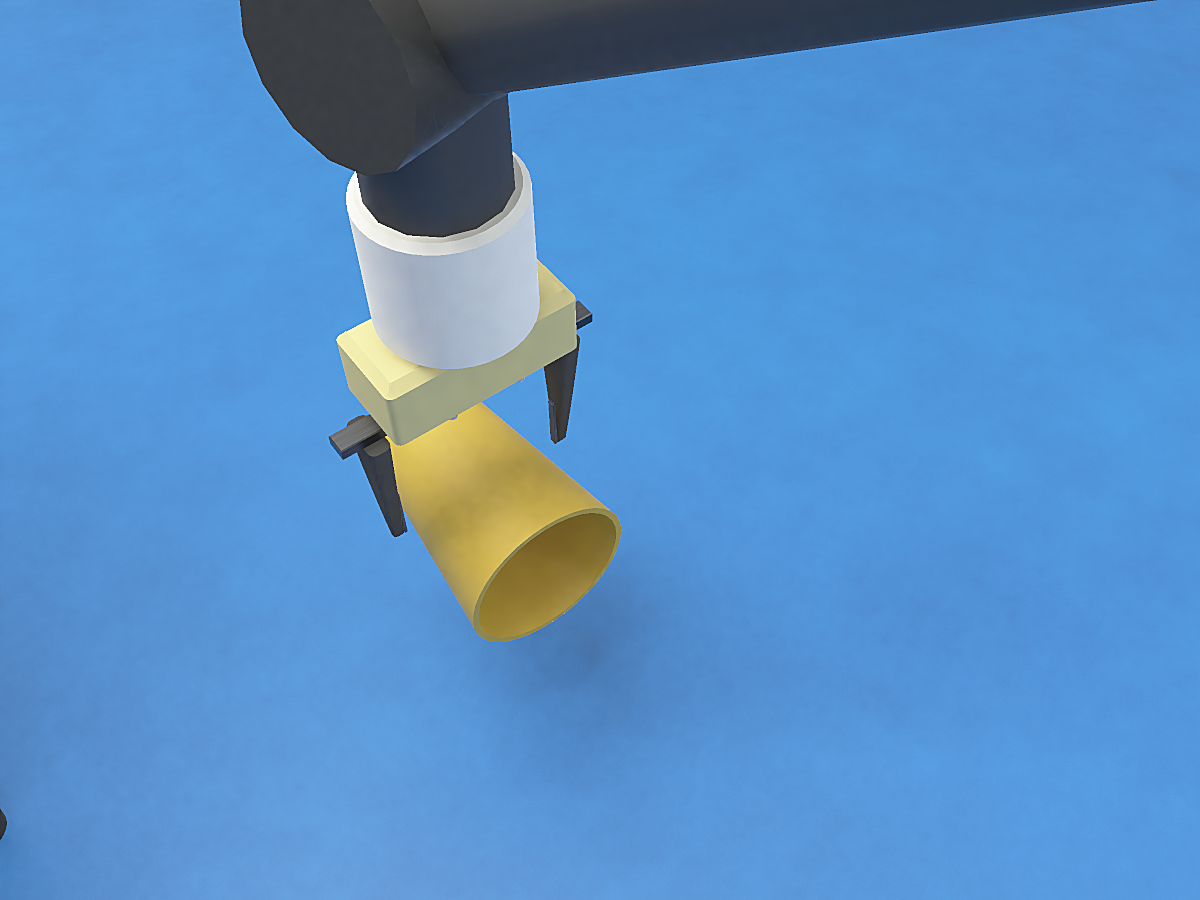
Relative to the camera, the point at (398, 489) sits at a depth of 60.9 centimetres.
From the viewpoint of this photo, the cup at (495, 512) is 56.5 centimetres away.
Looking through the camera, the point at (421, 359) is about 48.6 centimetres away.
The range from the camera to the point at (664, 199) is 100.7 centimetres.
